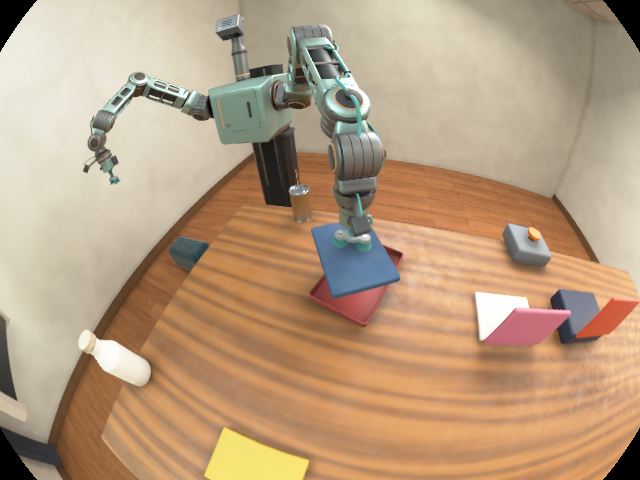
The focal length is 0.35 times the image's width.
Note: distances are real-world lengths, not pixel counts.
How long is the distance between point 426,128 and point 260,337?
9.475 ft

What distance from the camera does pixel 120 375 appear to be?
0.843 feet

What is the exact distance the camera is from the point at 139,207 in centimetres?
146.8

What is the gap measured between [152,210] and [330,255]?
196.3 centimetres

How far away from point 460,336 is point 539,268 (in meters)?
0.424

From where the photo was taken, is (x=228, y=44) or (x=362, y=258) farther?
(x=228, y=44)

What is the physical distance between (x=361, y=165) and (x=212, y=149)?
8.244 feet

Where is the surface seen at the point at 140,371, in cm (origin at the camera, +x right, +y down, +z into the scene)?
(-37.9, 27.8, 30.5)

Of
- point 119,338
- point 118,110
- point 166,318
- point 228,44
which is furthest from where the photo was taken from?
point 228,44

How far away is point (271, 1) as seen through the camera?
157.2 cm

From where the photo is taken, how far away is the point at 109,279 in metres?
1.221

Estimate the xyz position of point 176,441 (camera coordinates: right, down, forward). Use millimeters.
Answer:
(-276, 387, 239)

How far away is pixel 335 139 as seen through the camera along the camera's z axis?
0.946ft

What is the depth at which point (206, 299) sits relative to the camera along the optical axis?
487mm

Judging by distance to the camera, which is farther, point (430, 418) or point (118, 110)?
point (118, 110)

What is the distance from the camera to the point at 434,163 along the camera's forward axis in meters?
2.620

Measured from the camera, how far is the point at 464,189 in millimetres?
2237

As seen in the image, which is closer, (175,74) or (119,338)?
(119,338)

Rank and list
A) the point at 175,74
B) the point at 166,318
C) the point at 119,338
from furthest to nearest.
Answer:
1. the point at 175,74
2. the point at 119,338
3. the point at 166,318

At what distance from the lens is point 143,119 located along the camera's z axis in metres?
1.268

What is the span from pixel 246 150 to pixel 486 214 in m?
3.126

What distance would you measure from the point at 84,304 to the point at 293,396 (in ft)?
6.145

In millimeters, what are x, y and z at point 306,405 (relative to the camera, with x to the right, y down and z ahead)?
(-24, 290, 317)
